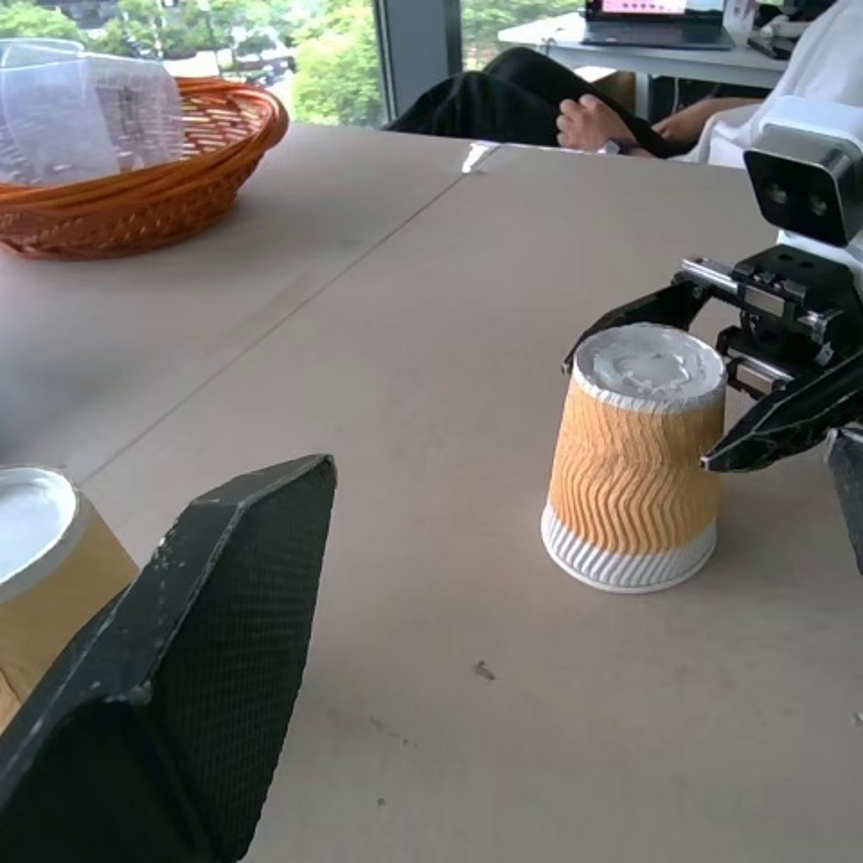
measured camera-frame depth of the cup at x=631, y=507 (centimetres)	25.2
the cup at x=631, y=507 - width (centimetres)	5.1
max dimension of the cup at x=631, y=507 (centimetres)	10.1
